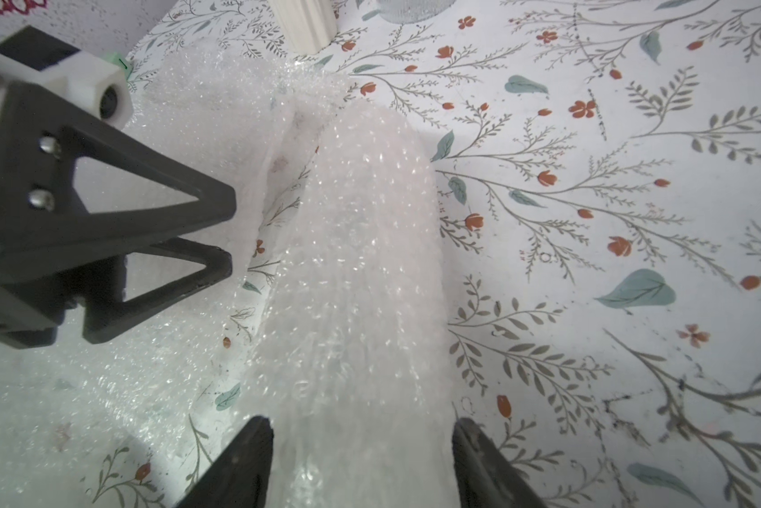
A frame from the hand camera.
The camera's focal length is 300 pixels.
What planar move lines the claw up with the cream ribbed vase @ (307, 19), no forward motion? Measure in meters.
Answer:
0.058 left and 0.158 up
